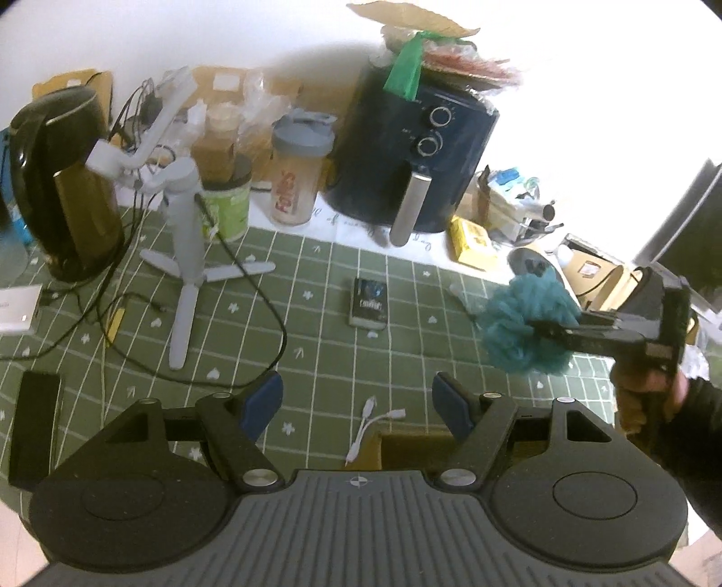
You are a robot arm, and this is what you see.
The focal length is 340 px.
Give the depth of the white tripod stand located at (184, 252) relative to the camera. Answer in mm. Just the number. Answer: 359
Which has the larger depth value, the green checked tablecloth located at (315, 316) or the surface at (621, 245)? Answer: surface at (621, 245)
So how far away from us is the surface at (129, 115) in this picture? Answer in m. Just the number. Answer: 0.632
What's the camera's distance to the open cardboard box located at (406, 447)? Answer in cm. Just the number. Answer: 22.0
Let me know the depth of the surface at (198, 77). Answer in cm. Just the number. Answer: 68.7
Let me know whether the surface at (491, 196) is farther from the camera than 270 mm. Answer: Yes
